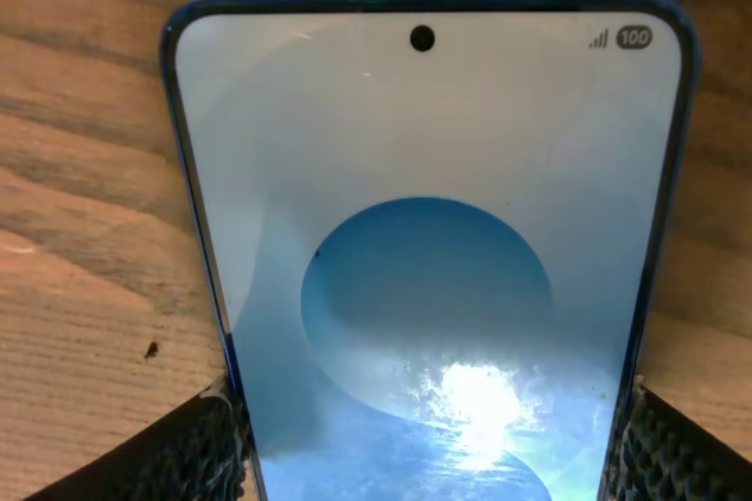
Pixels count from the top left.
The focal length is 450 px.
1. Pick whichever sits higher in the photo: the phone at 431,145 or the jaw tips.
The phone at 431,145
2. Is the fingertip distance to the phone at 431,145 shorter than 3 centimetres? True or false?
False
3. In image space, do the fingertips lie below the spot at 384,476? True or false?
False
